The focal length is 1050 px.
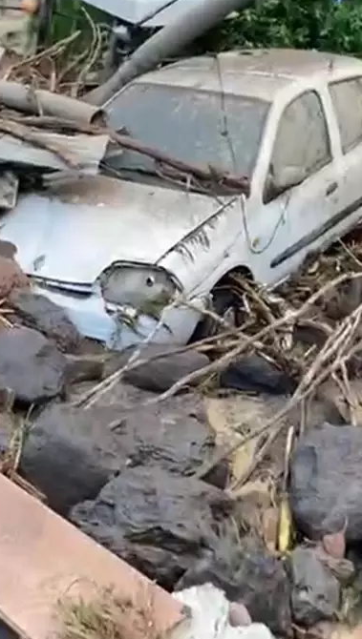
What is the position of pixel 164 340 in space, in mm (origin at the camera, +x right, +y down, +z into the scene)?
(-87, 110, 5722)

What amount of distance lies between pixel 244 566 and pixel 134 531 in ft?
1.46

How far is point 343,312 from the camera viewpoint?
656 centimetres

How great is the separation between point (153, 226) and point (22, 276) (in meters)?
0.80

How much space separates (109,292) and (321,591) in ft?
7.08

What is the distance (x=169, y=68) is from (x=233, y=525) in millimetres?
4157

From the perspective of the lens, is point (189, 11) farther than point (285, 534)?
Yes

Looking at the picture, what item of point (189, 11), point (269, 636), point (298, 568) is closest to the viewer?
point (269, 636)

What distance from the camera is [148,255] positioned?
5.80 metres

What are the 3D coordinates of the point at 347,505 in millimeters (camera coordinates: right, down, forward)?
(725, 808, 4624)

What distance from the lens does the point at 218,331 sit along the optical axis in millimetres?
5990

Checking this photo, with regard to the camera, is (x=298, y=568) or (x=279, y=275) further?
(x=279, y=275)

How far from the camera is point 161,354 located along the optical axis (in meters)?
5.51

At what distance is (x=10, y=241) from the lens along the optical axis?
6.28 m

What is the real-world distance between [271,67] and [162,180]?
1542mm

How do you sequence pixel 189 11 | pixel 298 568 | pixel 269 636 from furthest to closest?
pixel 189 11 > pixel 298 568 > pixel 269 636

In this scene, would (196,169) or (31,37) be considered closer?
(196,169)

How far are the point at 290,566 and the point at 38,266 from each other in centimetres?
247

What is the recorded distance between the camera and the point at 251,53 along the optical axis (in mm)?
7951

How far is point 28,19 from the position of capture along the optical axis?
10.2 meters

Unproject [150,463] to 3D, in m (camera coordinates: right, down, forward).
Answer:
(-0.13, 0.63, 4.67)

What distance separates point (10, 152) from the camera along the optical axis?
636 centimetres

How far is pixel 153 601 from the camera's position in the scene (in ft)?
11.6
